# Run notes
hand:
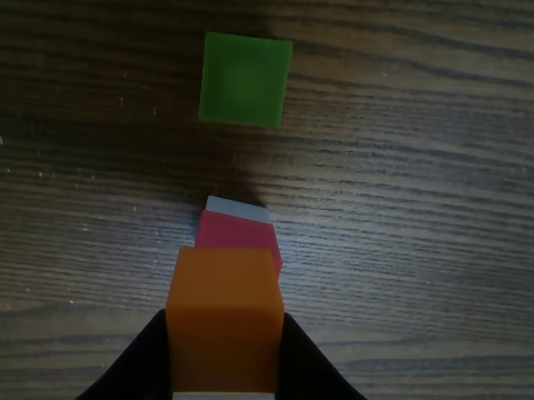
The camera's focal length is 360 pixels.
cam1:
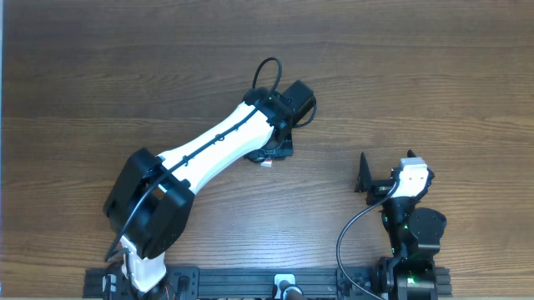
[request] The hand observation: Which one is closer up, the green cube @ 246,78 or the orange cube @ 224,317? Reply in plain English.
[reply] That would be the orange cube.
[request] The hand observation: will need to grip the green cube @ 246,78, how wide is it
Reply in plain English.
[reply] That'd be about 2.5 centimeters.
